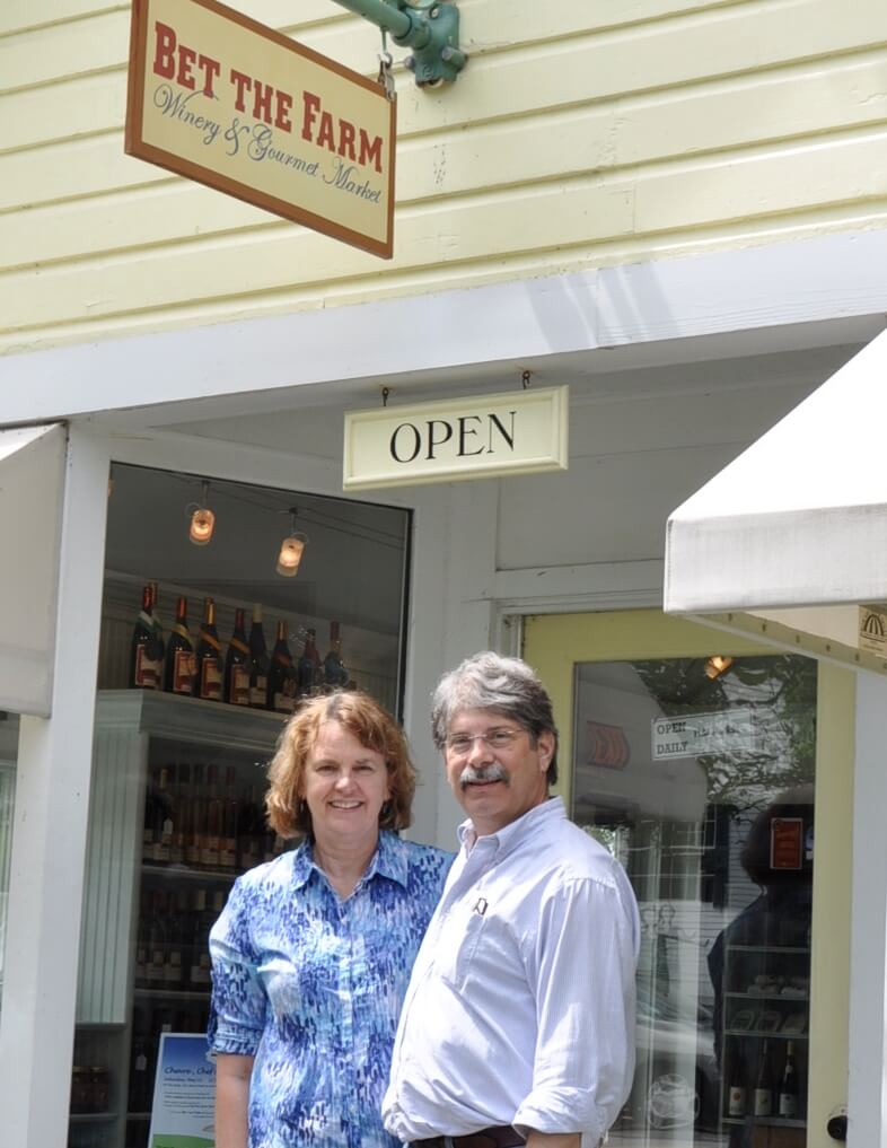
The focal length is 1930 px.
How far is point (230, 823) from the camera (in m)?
6.18
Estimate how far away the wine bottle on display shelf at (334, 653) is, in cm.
620.3
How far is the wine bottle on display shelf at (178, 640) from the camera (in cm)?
622.3
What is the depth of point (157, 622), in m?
6.12
